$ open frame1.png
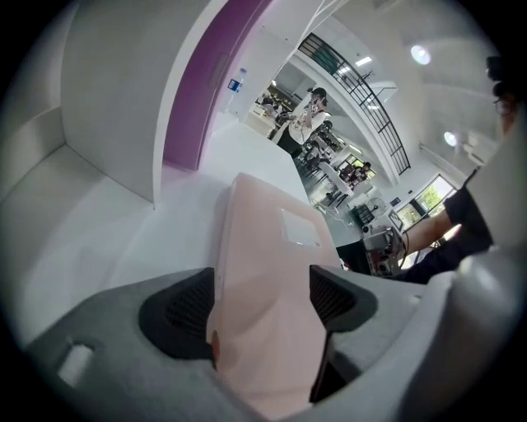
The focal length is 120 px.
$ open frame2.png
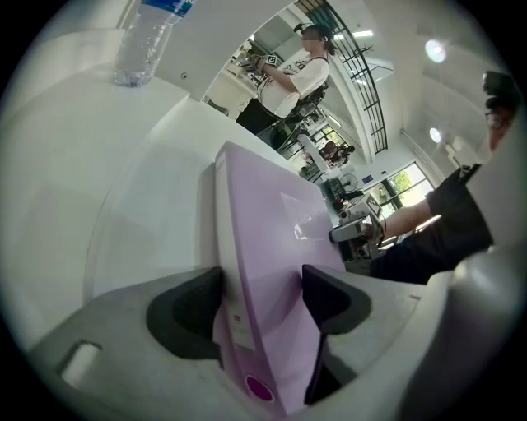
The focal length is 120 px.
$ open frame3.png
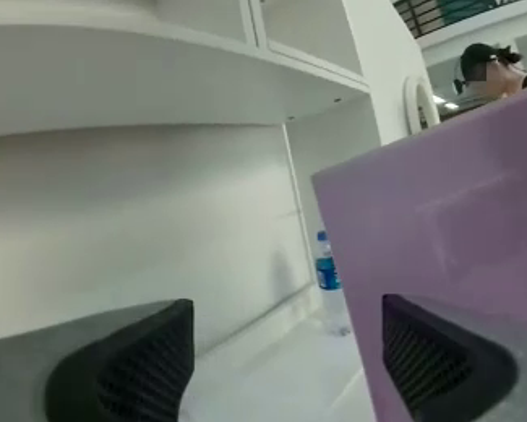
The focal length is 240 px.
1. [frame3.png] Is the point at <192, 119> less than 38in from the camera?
yes
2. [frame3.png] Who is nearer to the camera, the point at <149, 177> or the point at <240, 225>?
point at <149, 177>
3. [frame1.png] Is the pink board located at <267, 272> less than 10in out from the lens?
yes
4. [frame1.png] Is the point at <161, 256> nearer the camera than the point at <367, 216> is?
yes
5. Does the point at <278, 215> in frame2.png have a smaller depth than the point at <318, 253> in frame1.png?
yes
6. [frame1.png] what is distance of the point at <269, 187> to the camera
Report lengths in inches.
7.0
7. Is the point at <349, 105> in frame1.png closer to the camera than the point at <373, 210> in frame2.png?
no
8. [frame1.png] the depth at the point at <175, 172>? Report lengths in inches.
7.0
